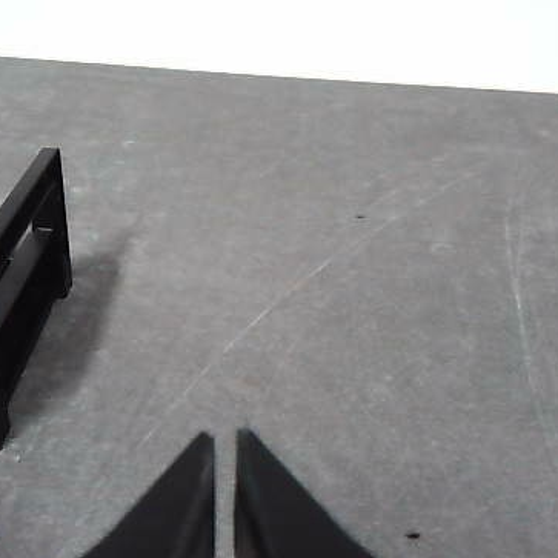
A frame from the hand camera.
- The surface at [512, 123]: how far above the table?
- It's 0.0 cm up.
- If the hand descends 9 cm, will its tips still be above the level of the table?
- Yes
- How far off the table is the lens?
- It's 21.1 cm up.
